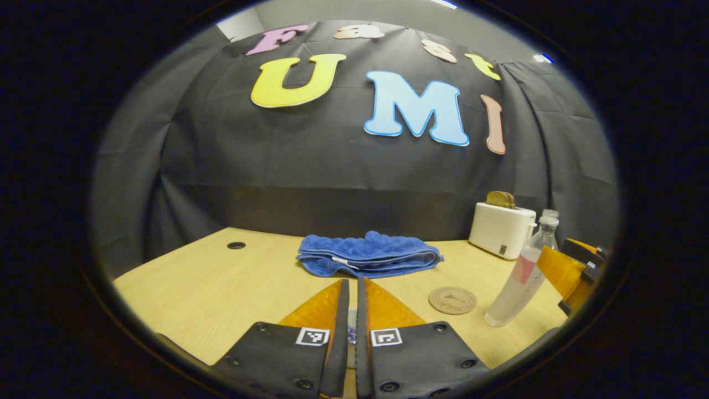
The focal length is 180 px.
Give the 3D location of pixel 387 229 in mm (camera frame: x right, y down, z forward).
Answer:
(104, 93, 559)

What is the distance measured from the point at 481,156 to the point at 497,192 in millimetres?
173

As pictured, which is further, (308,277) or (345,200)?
(345,200)

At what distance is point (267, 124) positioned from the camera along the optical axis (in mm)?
479

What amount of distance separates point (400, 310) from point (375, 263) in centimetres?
28.6

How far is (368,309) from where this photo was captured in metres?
0.091

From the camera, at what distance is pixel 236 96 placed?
426 millimetres

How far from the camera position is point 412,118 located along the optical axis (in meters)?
0.497

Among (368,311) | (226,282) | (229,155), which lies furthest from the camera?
(229,155)

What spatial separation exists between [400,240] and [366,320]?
1.365 ft

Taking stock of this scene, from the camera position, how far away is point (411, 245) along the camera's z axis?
0.448 meters

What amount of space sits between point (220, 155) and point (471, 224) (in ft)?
3.112

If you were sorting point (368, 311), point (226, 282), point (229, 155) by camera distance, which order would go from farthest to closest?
1. point (229, 155)
2. point (226, 282)
3. point (368, 311)

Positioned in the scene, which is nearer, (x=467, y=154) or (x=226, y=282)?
(x=226, y=282)

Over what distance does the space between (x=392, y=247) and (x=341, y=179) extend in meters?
0.266

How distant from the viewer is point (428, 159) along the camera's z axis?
51.9 centimetres

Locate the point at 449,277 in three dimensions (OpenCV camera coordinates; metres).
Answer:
(0.213, 0.187, 0.328)

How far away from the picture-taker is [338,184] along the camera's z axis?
52.4 centimetres

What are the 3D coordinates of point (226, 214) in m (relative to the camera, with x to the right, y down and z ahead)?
(-0.473, 0.044, 0.530)

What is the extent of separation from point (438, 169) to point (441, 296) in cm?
43.2

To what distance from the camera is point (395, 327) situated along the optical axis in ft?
0.230

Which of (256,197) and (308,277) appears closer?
(308,277)

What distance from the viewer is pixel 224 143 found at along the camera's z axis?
1.505ft
